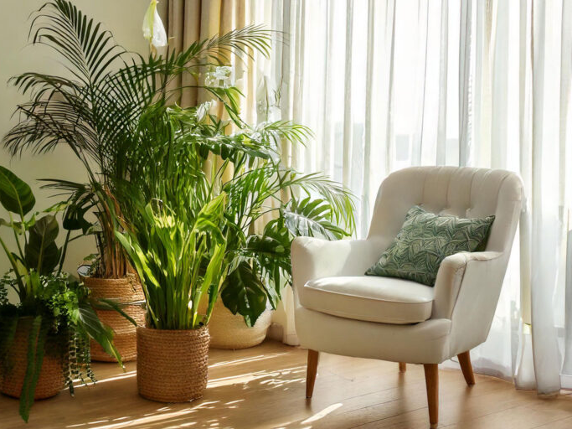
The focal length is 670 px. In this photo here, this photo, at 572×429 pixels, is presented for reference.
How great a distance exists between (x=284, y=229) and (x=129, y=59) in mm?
1586

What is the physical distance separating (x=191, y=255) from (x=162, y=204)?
0.36 meters

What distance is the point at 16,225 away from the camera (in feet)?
8.59

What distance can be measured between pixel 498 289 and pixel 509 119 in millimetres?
755

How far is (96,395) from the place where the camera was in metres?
2.60

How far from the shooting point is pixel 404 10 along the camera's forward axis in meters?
3.12

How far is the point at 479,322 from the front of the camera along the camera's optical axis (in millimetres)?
2486

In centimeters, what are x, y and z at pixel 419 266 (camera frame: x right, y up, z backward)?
(52, -20, -259)

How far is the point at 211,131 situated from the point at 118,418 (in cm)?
123

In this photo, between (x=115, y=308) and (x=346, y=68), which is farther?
(x=346, y=68)

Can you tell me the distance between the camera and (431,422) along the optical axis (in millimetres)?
2308

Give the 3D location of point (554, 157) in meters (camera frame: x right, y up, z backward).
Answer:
(1.07, 0.23, -2.69)

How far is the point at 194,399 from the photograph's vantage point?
8.44 ft

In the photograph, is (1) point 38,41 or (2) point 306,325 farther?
(1) point 38,41

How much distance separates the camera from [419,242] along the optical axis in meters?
2.64

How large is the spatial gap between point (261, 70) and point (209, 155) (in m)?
0.54

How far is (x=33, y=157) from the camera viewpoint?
11.1ft

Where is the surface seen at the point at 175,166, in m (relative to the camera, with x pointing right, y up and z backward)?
(-0.43, 0.19, -2.62)

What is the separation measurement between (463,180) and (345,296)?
0.80 meters

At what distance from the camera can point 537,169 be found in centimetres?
270

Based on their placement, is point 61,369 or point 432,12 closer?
point 61,369
